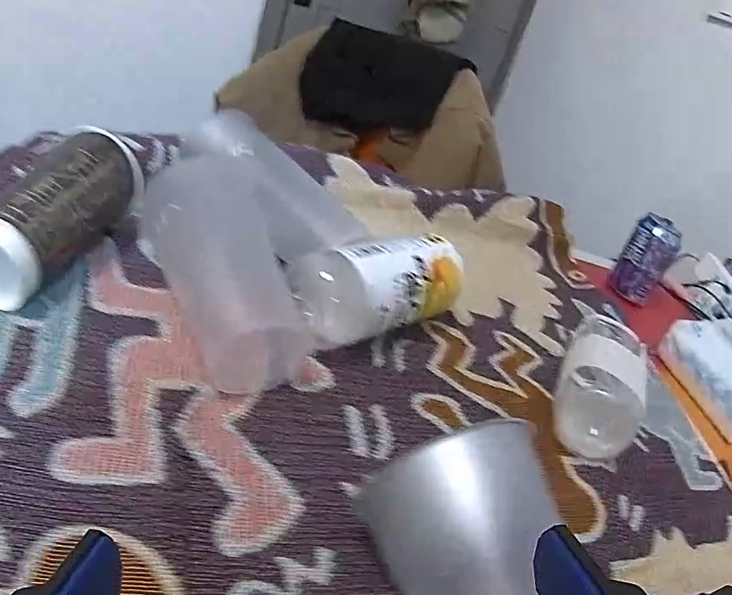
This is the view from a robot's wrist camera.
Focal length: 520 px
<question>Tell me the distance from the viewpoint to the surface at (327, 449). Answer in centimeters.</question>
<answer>approximately 26.9 cm</answer>
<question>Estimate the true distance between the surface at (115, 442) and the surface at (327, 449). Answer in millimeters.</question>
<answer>approximately 113 mm</answer>
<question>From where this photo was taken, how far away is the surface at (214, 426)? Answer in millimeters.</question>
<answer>approximately 258 mm</answer>
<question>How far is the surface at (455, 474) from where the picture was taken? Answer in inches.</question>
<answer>approximately 7.3 in</answer>
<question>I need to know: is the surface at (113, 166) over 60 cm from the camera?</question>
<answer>no</answer>
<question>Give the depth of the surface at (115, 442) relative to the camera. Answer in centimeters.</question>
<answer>approximately 22.8 cm</answer>
